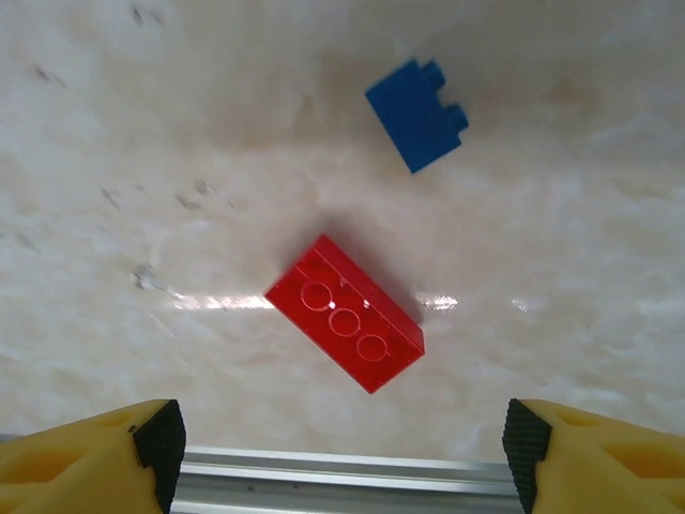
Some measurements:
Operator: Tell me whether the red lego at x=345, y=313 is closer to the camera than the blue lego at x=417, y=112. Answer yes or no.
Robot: no
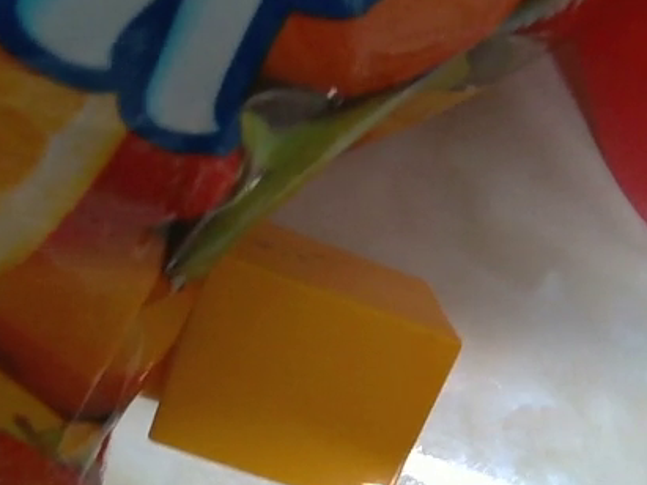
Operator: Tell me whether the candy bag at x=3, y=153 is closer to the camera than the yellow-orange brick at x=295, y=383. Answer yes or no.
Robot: yes
